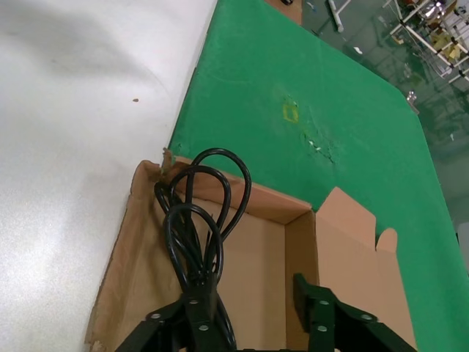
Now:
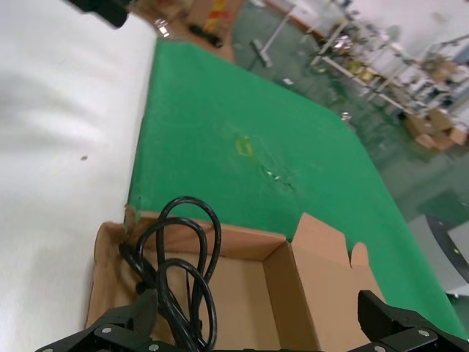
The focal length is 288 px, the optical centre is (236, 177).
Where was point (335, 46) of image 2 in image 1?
[424, 14]
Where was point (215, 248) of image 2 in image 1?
[242, 204]
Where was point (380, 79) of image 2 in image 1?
[468, 59]
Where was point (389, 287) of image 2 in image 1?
[412, 278]
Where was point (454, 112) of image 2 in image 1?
out of view
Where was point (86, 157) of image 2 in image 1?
[137, 99]
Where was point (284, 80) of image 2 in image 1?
[355, 48]
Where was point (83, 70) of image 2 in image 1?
[146, 15]
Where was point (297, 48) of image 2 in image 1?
[377, 12]
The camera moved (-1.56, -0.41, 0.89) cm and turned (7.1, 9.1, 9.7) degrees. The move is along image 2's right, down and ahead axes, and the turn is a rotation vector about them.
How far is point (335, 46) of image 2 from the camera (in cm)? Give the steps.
Match in image 1: (424, 14)
Lens distortion: small
With the camera's turn undone = (424, 14) rotated by (-7.1, -9.1, -9.7) degrees = (333, 47)
Disparity in x = 333 - 335 = -2 px, too small to triangulate
Depth by eye ≈ 424.7 cm
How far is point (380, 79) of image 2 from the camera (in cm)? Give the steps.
Match in image 1: (468, 59)
Lens distortion: small
With the camera's turn undone = (468, 59) rotated by (-7.1, -9.1, -9.7) degrees = (376, 80)
Disparity in x = 376 - 380 = -4 px, too small to triangulate
Depth by eye ≈ 437.2 cm
